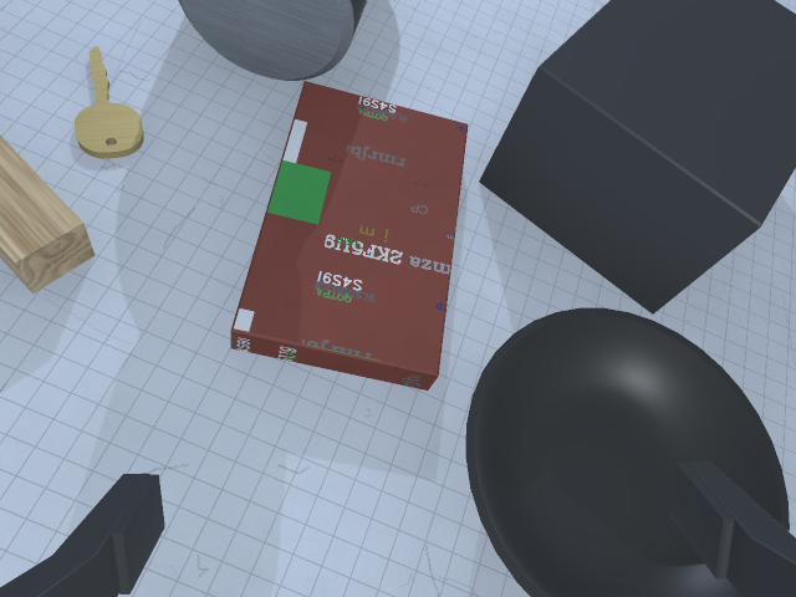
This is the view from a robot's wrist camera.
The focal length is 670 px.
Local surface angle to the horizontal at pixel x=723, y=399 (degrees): 60 deg
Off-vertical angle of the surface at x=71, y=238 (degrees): 1 deg
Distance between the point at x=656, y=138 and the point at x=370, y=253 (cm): 11 centimeters
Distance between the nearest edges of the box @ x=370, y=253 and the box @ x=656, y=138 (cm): 1 centimeter
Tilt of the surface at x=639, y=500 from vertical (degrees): 90 deg
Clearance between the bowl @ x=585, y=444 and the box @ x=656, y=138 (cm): 2 centimeters
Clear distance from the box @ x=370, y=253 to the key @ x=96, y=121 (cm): 6 centimeters
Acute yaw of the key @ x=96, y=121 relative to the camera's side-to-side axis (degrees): 73 deg
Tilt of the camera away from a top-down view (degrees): 30 deg
